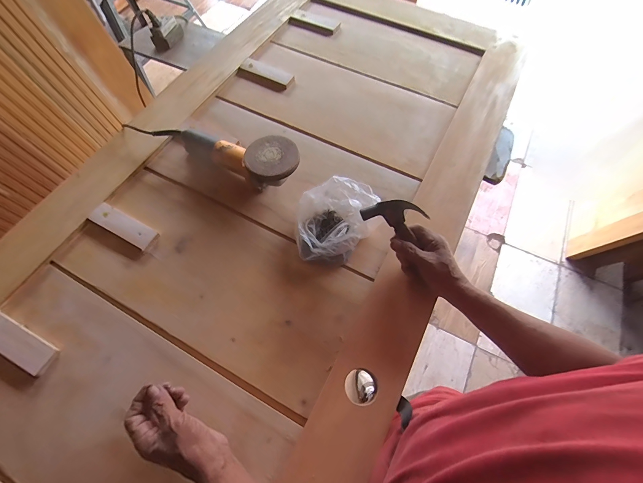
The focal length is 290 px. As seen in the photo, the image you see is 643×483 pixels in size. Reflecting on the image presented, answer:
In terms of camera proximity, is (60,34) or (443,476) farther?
(60,34)

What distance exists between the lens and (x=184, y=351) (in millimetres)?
507

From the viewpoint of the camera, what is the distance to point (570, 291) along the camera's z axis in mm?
1452

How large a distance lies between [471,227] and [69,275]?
171.1 centimetres

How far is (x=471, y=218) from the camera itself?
1.646 metres

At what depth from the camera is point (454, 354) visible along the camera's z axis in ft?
4.470

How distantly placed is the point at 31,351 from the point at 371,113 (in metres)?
0.839

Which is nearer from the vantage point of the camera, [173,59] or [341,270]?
[341,270]

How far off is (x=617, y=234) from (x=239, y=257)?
1.589 meters

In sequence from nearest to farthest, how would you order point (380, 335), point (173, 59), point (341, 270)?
1. point (380, 335)
2. point (341, 270)
3. point (173, 59)

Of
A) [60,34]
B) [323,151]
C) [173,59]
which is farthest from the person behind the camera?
[60,34]

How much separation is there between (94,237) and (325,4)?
924 millimetres

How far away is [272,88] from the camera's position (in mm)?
785

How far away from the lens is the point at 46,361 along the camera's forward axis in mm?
492

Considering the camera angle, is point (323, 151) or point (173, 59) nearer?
point (323, 151)

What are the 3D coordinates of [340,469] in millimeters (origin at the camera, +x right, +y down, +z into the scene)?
(28, 333, 429)

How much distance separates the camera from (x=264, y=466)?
1.412 ft

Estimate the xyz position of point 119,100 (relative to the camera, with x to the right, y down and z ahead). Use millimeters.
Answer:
(-853, -594, 1241)

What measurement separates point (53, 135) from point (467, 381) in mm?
1974

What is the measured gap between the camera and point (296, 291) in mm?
549

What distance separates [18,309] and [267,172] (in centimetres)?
51.3

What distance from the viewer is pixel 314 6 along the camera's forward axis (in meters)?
0.913

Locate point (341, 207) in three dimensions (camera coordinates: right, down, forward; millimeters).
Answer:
(39, -67, 578)
